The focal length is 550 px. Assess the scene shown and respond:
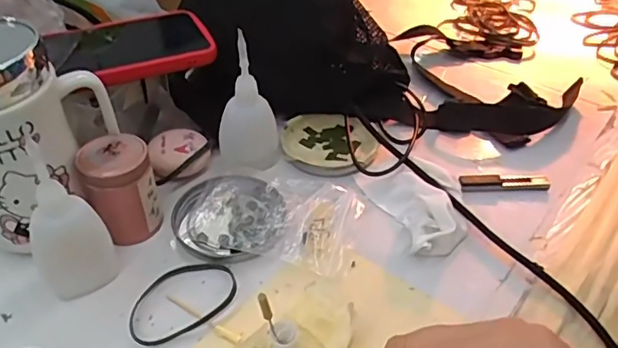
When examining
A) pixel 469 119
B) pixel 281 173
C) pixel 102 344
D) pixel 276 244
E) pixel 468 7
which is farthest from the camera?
pixel 468 7

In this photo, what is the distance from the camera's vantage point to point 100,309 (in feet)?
1.125

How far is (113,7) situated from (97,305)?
28.6cm

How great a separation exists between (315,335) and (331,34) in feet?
0.868

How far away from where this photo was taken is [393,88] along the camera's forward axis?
486 mm

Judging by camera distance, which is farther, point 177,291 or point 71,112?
point 71,112

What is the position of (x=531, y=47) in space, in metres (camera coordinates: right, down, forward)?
(0.235, -0.134, 0.578)

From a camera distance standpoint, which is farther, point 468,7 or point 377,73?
point 468,7

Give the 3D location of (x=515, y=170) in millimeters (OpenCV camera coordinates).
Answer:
(165, -3, 438)

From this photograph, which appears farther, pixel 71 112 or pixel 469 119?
pixel 469 119

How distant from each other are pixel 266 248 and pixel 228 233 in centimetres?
3.3

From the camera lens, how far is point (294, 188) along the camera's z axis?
1.332 ft

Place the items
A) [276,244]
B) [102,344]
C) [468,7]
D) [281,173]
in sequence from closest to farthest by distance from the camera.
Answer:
[102,344] < [276,244] < [281,173] < [468,7]

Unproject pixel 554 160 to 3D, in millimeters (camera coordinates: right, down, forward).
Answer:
(200, -11, 446)

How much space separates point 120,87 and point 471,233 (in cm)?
27.8

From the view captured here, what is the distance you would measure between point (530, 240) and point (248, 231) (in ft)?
0.648

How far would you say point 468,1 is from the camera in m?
0.664

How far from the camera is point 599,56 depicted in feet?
1.876

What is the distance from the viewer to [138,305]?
345mm

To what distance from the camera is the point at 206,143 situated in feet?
1.432

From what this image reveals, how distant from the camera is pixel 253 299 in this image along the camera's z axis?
1.123 feet

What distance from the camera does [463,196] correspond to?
1.357ft

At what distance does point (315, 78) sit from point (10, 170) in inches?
9.85
